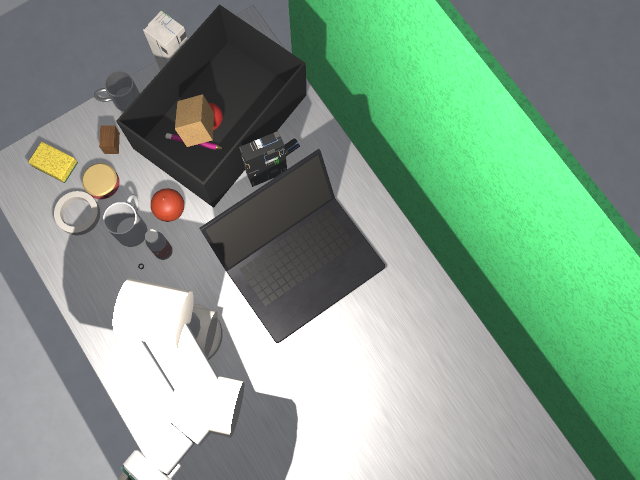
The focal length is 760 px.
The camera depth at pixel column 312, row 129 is 1.93 m.
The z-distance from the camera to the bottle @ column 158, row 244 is 1.74 m.
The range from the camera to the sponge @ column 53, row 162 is 1.87 m.
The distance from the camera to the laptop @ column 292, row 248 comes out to 1.84 m.
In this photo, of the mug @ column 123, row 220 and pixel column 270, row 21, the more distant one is pixel column 270, row 21.
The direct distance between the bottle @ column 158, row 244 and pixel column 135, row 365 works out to 0.29 m.
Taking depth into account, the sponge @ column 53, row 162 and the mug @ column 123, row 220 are 0.23 m apart.
